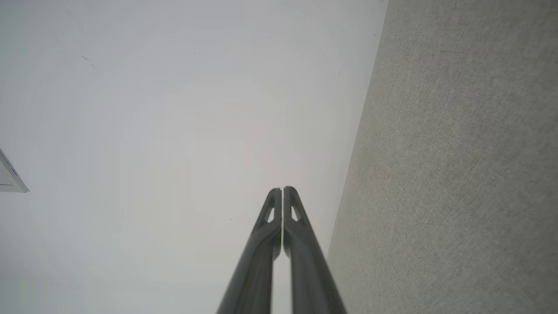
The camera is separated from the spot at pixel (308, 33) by 488 millimetres.
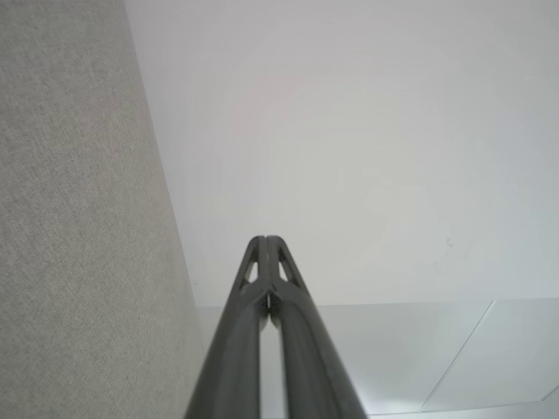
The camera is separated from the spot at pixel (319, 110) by 526 millimetres.
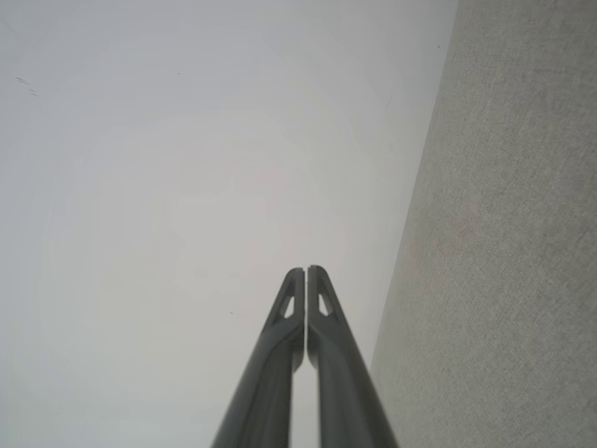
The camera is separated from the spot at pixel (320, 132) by 536 millimetres.
